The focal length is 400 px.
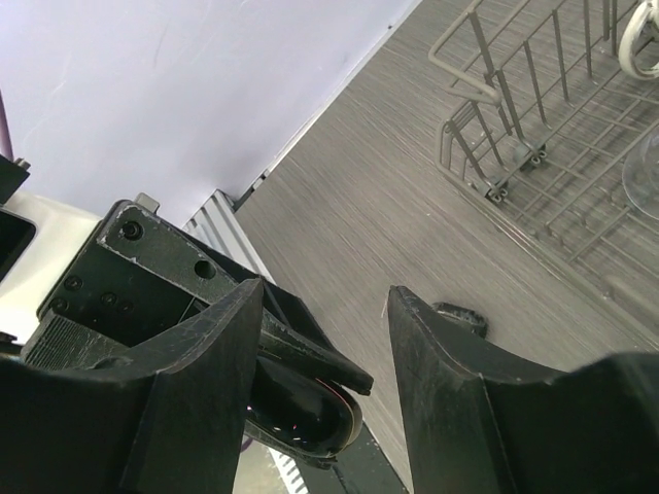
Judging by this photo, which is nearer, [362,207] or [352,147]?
[362,207]

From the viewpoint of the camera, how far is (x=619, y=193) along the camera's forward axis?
0.38 meters

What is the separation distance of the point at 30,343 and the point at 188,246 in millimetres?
66

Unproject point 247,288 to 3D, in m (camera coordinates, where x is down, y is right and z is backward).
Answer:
(0.014, -0.028, -0.135)

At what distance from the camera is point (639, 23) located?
31.8 cm

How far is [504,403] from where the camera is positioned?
0.05m

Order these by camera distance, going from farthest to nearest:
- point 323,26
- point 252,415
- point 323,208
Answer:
point 323,26, point 323,208, point 252,415

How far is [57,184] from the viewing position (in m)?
0.58

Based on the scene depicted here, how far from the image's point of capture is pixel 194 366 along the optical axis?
3.08 inches

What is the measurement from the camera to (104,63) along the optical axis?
1.672ft

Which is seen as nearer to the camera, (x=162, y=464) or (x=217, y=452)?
(x=162, y=464)

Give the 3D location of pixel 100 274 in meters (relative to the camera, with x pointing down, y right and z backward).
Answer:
(0.011, -0.095, -0.164)

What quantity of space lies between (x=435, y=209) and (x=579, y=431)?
0.45 meters

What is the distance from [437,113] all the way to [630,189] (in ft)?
0.83

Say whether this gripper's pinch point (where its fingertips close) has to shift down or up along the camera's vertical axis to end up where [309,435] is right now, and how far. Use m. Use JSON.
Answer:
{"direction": "down", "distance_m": 0.044}

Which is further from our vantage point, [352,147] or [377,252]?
[352,147]

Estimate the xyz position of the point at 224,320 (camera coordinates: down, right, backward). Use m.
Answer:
(0.019, -0.027, -0.103)

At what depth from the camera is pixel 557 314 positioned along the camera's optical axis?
14.88 inches

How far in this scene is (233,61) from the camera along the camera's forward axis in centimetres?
58.9

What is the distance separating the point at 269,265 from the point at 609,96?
0.46m

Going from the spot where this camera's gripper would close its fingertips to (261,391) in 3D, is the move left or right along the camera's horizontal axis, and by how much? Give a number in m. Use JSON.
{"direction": "left", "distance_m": 0.021}

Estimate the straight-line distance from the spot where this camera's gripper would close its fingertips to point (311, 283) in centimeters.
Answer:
39.7

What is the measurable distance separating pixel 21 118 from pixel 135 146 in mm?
138

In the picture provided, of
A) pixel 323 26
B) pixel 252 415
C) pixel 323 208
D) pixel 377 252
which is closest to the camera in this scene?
pixel 252 415

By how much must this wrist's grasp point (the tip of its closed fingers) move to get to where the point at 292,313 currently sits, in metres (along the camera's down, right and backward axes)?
(0.016, -0.017, -0.058)

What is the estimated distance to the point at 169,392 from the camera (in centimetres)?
6.7

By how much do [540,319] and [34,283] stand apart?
395 mm
